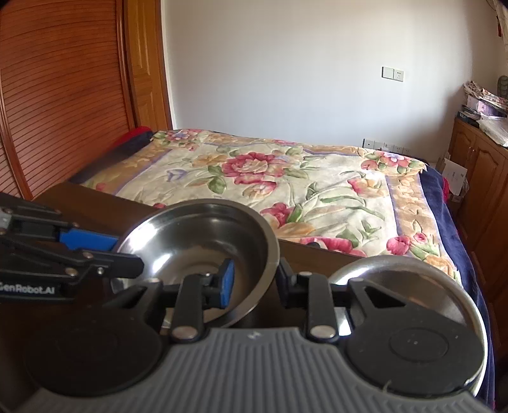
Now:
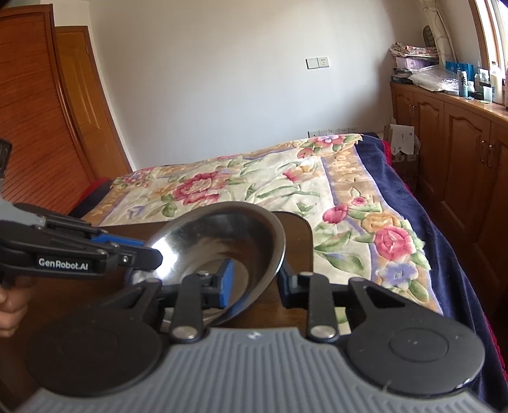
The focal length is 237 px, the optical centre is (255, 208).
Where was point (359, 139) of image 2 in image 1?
[424, 168]
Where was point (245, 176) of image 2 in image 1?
[306, 171]
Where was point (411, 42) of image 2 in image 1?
[485, 86]
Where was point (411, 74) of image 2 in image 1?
[480, 118]
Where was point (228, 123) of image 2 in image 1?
[286, 105]
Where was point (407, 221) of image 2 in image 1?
[458, 273]
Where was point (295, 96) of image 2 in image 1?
[361, 99]
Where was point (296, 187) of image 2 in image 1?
[361, 201]
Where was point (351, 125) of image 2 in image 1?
[406, 145]
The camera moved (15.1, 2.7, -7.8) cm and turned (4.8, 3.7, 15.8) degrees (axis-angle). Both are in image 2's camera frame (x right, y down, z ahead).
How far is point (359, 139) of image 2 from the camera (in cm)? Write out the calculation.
Same point in image 1: (424, 168)
Lens distortion: too large to triangulate
Depth ≈ 101.3 cm
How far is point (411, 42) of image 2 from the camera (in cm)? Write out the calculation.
Same point in image 1: (485, 86)
Lens distortion: too large to triangulate
Depth ≈ 122.9 cm
